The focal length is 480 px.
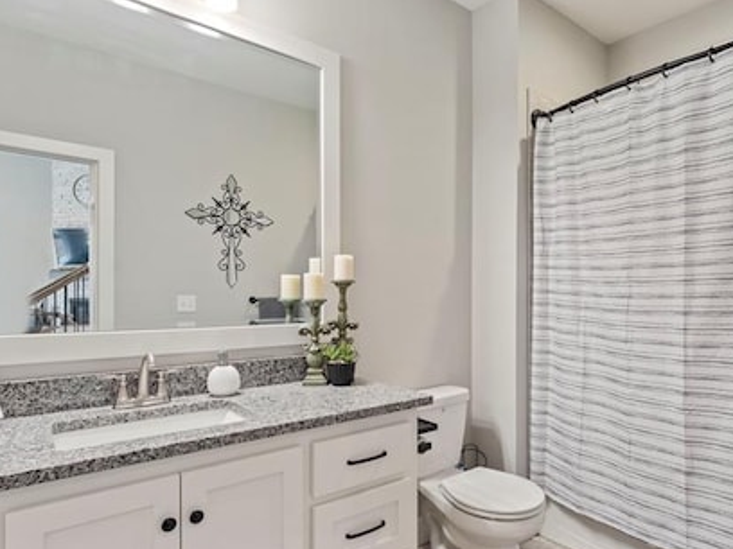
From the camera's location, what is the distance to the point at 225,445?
1.18 m

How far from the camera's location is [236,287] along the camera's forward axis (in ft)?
5.86

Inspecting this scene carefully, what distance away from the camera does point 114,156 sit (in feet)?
5.30

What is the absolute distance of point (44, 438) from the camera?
1.23m

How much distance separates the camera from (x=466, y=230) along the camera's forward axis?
2.40 metres

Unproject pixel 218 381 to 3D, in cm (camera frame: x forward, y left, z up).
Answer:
(161, 45, -34)

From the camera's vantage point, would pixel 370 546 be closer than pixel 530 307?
Yes

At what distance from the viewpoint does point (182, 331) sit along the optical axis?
1662 millimetres

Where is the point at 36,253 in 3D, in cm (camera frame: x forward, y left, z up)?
(150, 89, 5)

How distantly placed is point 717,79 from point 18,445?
7.41ft

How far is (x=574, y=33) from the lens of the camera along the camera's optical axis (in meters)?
2.48

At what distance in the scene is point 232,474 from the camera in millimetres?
1196

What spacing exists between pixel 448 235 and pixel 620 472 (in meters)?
1.30

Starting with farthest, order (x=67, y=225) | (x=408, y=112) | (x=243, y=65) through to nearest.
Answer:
(x=408, y=112) → (x=243, y=65) → (x=67, y=225)

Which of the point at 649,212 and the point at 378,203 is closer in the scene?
the point at 649,212

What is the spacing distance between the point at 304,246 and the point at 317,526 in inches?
39.3

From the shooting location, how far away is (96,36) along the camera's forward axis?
161 centimetres

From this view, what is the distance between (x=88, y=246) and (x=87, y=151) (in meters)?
0.28

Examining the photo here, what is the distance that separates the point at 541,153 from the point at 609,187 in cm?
40

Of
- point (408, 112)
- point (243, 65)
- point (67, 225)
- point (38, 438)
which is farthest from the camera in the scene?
point (408, 112)

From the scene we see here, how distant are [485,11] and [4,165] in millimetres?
2065

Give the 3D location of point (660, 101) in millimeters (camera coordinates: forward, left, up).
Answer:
(1712, -1130, 666)

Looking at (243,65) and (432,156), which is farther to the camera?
(432,156)
